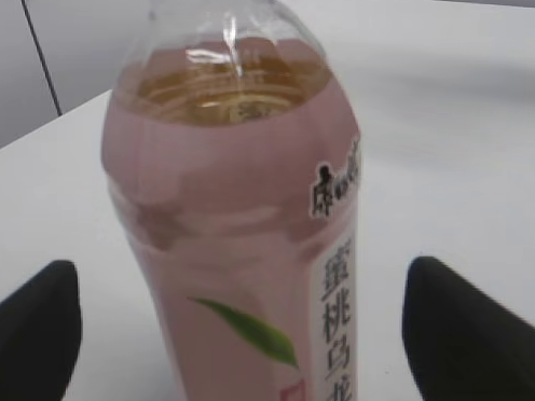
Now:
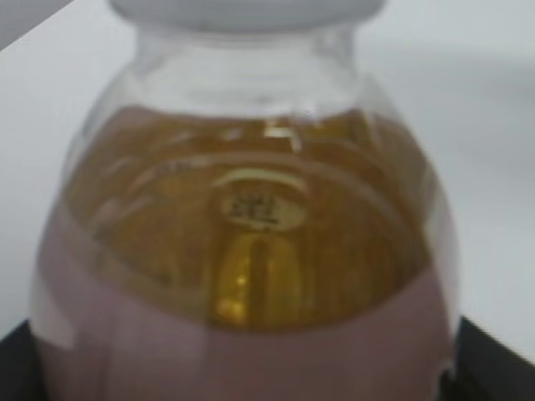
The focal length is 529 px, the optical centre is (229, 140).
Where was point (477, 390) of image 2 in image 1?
on the gripper
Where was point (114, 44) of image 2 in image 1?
hidden
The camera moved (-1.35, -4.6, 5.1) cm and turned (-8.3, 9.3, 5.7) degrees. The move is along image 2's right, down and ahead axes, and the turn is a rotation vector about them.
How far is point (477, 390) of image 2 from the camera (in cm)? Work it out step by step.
Match in image 1: it moves with the camera, so can't triangulate
Estimated depth ≈ 7.1 cm
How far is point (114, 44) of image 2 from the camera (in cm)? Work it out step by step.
Match in image 1: hidden, so can't triangulate
Estimated depth ≈ 46.5 cm
